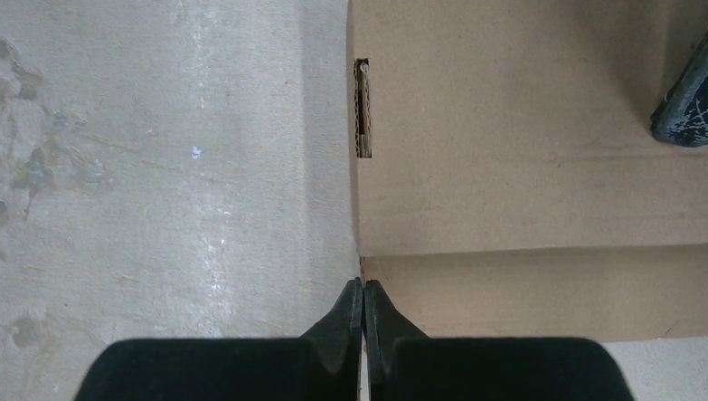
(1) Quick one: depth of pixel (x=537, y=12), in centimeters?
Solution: 11.9 cm
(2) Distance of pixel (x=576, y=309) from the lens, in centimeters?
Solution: 16.8 cm
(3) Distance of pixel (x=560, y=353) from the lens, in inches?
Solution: 1.3 in
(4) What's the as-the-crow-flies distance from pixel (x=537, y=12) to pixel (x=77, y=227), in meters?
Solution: 0.196 m
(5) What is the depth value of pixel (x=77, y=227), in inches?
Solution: 6.8 in
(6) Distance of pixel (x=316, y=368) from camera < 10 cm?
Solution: yes
